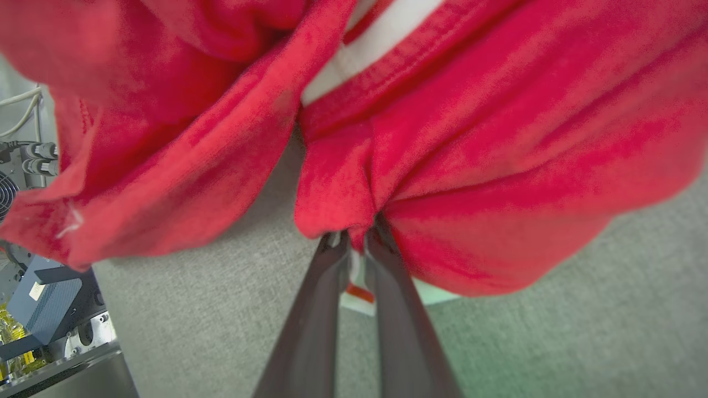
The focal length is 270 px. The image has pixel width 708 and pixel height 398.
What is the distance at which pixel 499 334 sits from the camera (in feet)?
0.268
